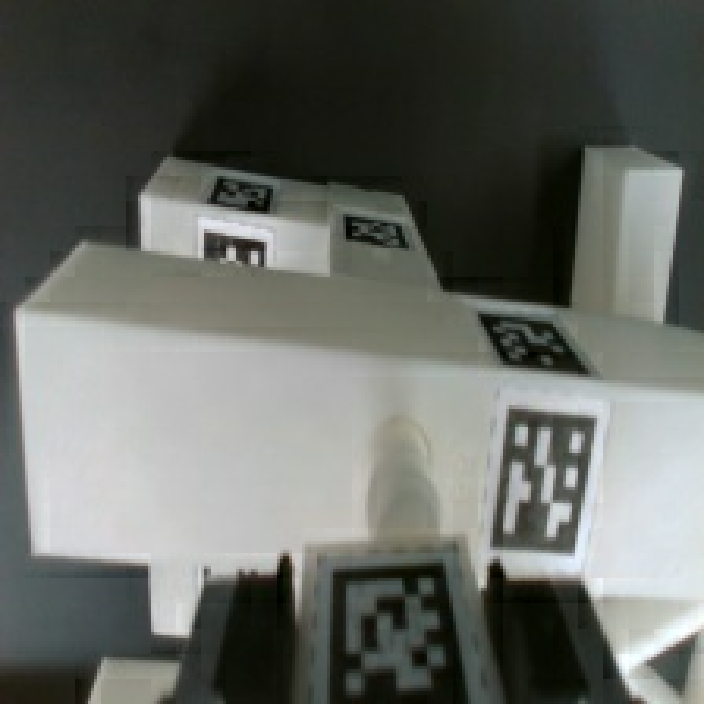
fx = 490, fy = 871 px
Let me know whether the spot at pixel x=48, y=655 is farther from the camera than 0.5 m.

no

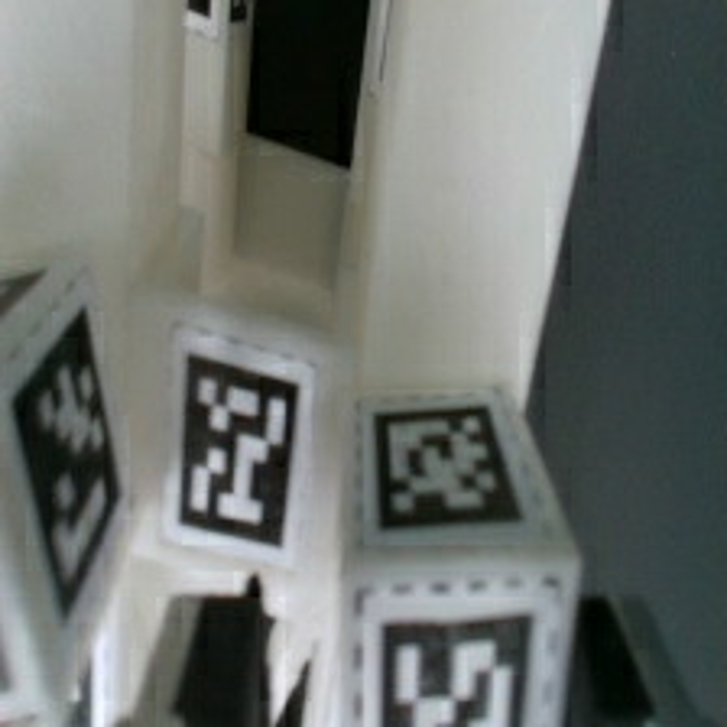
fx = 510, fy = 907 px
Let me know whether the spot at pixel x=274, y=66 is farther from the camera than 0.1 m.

yes

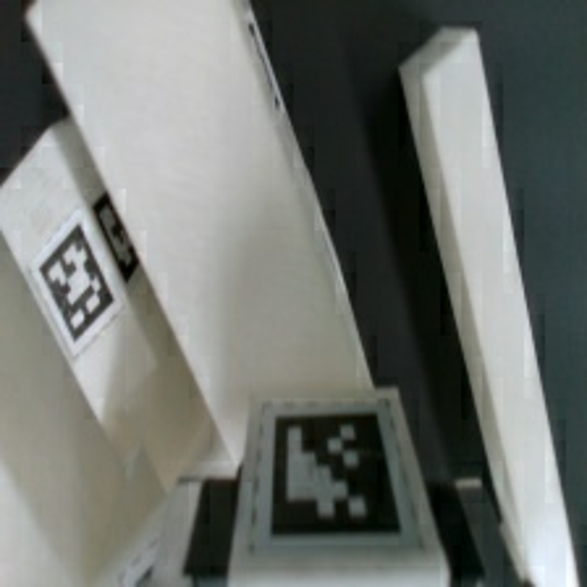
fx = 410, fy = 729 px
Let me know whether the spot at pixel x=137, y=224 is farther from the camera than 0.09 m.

yes

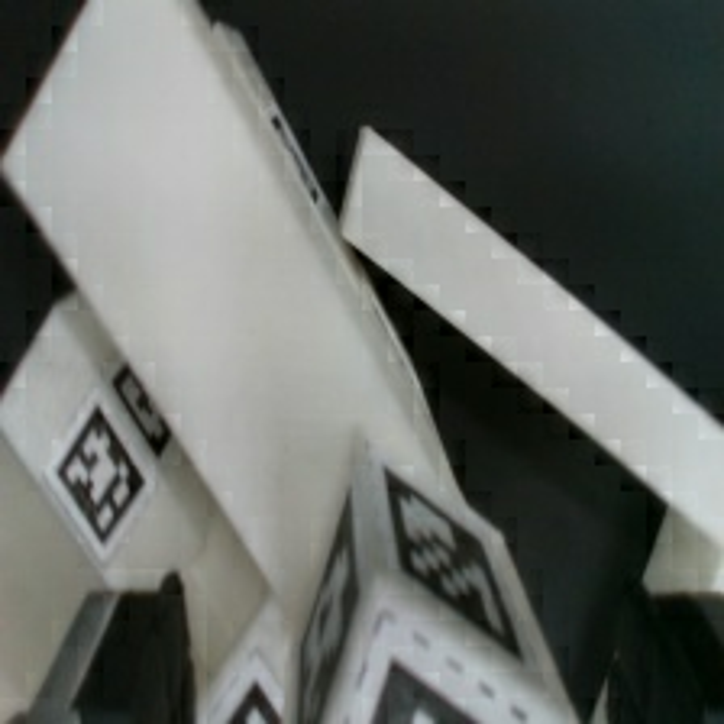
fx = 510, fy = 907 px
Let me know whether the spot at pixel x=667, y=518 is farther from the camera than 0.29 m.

no

